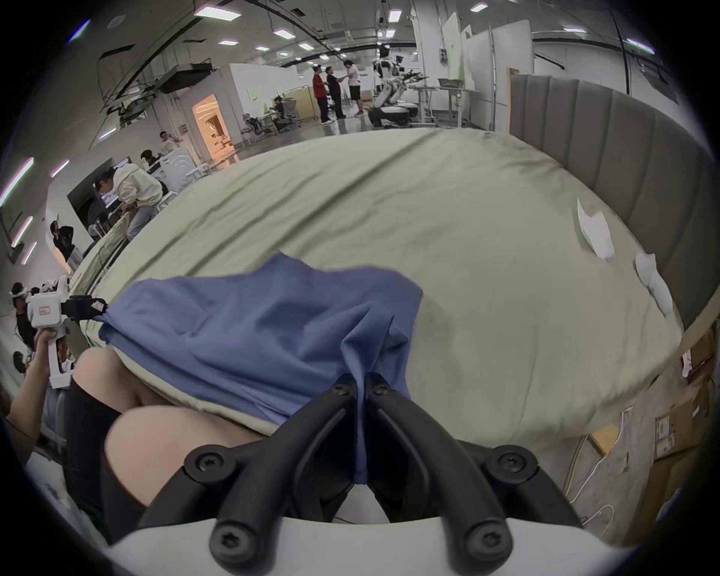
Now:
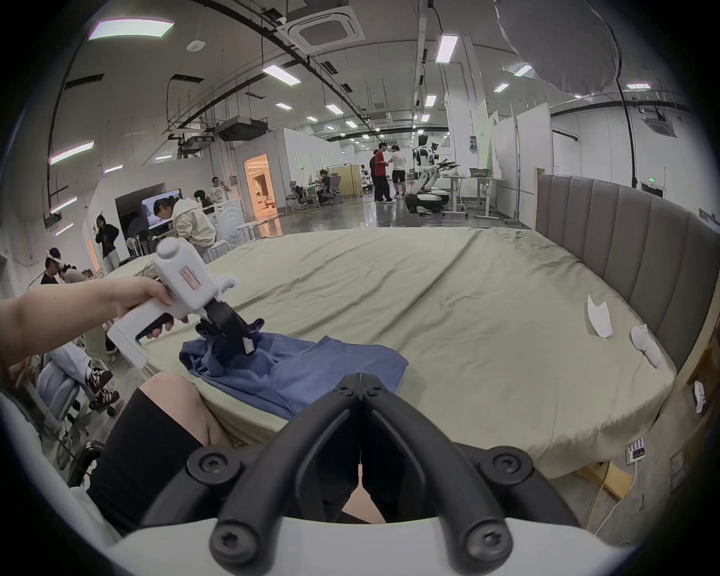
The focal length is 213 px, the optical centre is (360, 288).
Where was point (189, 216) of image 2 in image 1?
[130, 180]
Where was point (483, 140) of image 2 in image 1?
[454, 51]
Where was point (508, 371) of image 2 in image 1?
[437, 259]
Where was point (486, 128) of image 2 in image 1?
[457, 39]
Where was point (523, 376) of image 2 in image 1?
[463, 268]
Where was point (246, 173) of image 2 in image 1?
[195, 118]
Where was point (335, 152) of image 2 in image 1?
[292, 78]
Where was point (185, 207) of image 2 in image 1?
[124, 173]
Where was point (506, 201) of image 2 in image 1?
[481, 114]
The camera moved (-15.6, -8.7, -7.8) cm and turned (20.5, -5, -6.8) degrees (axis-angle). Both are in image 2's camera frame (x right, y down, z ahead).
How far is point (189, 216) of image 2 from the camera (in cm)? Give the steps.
Match in image 1: (130, 180)
Lens distortion: too large to triangulate
Depth by eye ~ 139.0 cm
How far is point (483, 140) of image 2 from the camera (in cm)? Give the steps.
Match in image 1: (454, 51)
Lens distortion: too large to triangulate
Depth by eye ~ 290.1 cm
